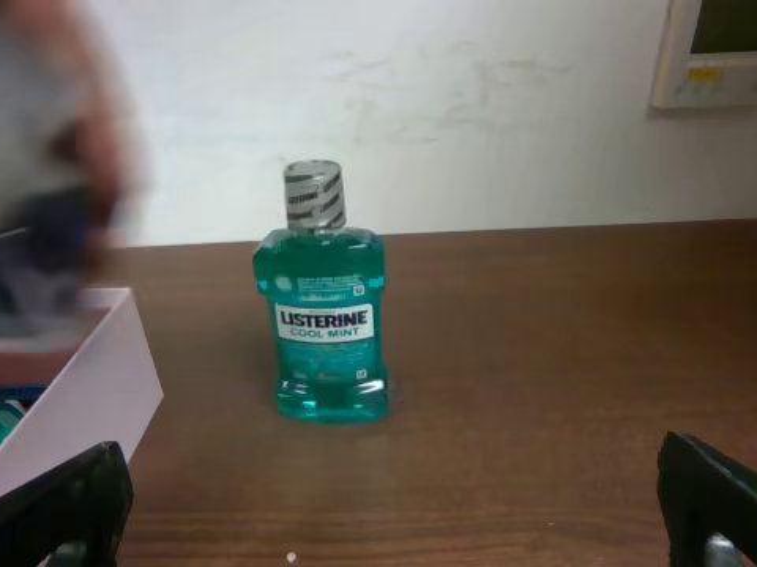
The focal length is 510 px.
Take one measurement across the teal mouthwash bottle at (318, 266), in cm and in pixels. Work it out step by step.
Actual size ≈ 17.3 cm
Edges: (315, 161), (324, 420)
Apparent size = √((324 − 315)² + (420 − 161)²) = 259 px
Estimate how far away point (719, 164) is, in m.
0.611
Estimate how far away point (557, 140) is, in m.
0.590
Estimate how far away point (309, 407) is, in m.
0.348
